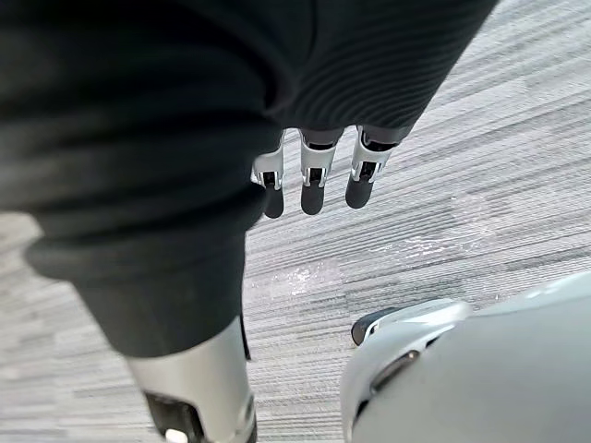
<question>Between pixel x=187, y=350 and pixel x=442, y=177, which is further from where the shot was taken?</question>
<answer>Pixel x=442, y=177.</answer>
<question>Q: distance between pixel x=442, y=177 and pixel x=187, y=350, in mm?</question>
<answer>573 millimeters.</answer>
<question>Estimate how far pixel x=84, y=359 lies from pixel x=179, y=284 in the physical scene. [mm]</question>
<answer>988 millimeters.</answer>
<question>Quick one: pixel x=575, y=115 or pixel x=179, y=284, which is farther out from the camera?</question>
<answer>Pixel x=575, y=115.</answer>
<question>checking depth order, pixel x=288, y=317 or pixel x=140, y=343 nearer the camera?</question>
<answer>Pixel x=140, y=343.</answer>
